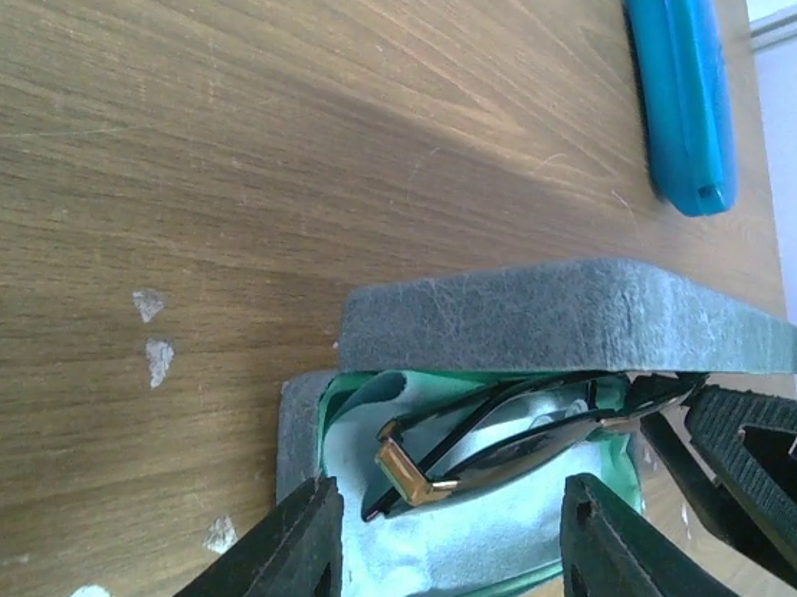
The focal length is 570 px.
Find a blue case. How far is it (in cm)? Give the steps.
Position in the image: (669, 2)
Edges: (643, 91), (727, 78)
Span in pixels = √((727 - 643)² + (91 - 78)²) = 85 px
Physical span ≈ 5.0 cm
Distance = focal length · physical span / span in pixels = 570 · 5.0 / 85 = 33.5 cm
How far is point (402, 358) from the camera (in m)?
0.102
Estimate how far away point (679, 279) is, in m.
0.092
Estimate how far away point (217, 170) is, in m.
0.124
